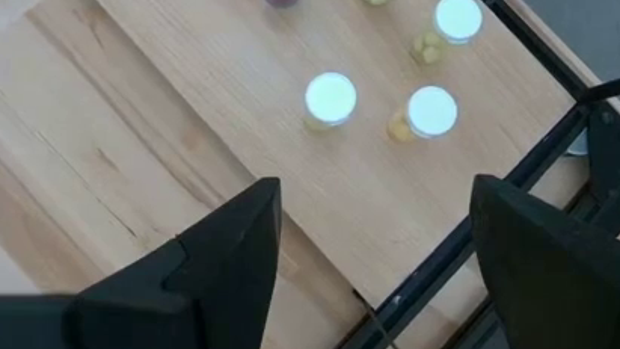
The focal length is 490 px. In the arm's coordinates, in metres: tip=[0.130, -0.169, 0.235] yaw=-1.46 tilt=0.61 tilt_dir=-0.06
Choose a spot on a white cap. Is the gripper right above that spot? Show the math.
White cap: pixel (432, 109)
Spot straight below the gripper: (311, 221)
Offset right in the picture: about 0.058 m
Offset up in the picture: about 0.056 m
Picture right, in the arm's axes = (cos(yaw), sin(yaw)) = (cos(-1.46), sin(-1.46)) = (0.111, -0.994)
Picture up, in the arm's axes = (-sin(yaw), cos(yaw)) = (0.994, 0.111)
Move = offset right * picture right + offset up * picture up = 0.058 * (0.111, -0.994) + 0.056 * (0.994, 0.111) = (0.062, -0.051) m
Target = tip + move = (0.130, -0.169) + (0.062, -0.051) = (0.192, -0.220) m
Length of the move = sqrt(0.062^2 + (-0.051)^2) = 0.080 m
Lined up (within 0.02 m)? 0.080 >= 0.02, so no
